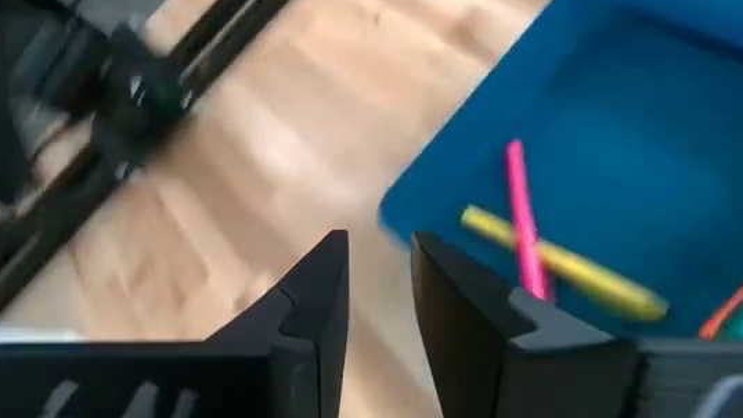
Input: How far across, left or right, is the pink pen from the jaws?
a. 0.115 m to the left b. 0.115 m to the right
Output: b.
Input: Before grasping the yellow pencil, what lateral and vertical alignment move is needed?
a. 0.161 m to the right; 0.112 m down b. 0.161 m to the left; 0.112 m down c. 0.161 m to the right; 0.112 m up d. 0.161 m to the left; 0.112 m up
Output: a.
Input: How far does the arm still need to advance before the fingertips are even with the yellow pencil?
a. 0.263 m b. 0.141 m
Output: b.
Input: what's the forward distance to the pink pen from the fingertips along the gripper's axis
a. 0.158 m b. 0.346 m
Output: a.
